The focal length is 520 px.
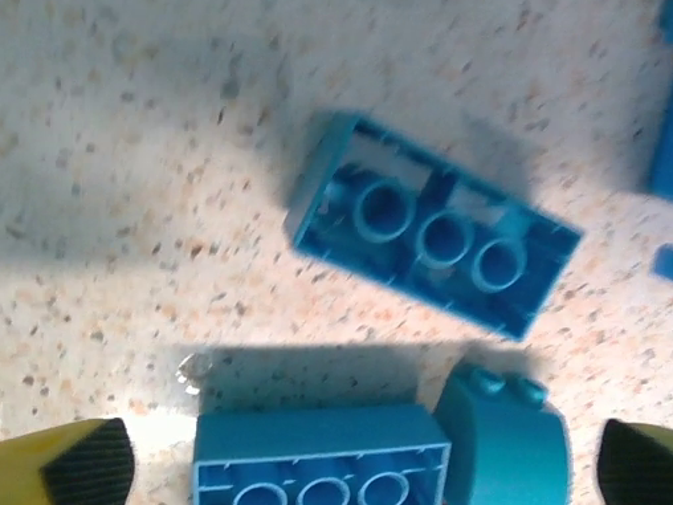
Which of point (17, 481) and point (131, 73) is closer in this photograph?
point (17, 481)

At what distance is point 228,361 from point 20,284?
52 millimetres

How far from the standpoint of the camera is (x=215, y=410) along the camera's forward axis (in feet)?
0.463

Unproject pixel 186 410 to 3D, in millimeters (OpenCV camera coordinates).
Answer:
(-40, 42, 140)

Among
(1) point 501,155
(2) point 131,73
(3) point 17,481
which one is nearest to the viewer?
(3) point 17,481

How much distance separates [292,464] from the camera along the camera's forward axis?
5.14 inches

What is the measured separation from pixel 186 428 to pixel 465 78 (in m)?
0.118

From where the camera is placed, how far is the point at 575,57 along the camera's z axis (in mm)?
133

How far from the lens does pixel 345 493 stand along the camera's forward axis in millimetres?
129

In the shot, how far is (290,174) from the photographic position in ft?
0.418

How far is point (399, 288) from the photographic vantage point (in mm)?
115

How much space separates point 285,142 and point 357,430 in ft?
0.245

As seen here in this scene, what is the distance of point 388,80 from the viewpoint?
12.6cm

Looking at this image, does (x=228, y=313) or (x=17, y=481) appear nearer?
(x=17, y=481)

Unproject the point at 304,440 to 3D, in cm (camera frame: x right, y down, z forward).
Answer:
(-0.8, 4.6, 12.5)

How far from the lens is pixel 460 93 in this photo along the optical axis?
130 millimetres

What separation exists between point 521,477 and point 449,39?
0.114 m

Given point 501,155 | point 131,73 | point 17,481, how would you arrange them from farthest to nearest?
point 501,155
point 131,73
point 17,481

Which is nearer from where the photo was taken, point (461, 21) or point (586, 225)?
point (461, 21)

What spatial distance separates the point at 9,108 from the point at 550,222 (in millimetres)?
125

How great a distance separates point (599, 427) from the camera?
17.2cm

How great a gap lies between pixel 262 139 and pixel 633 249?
116 millimetres

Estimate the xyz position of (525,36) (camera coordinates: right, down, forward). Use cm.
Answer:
(4.8, -5.5, 12.9)
